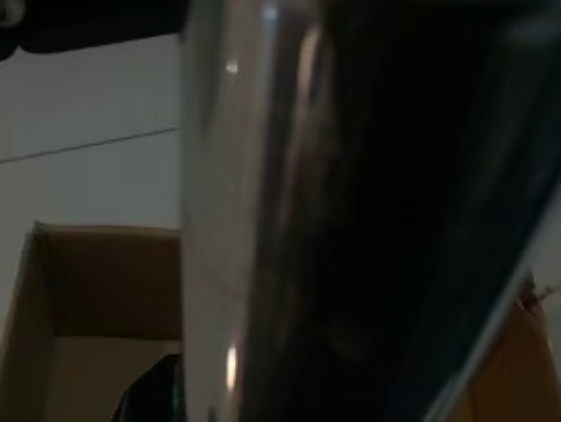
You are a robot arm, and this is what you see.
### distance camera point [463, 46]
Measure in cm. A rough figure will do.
Approx. 4 cm.

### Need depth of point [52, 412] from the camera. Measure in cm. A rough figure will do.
Approx. 69 cm.

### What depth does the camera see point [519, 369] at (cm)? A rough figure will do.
Approx. 67 cm.

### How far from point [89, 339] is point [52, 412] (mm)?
Approx. 79 mm.

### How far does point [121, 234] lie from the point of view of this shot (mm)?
Approx. 630 mm.

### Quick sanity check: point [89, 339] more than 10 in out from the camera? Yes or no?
Yes.

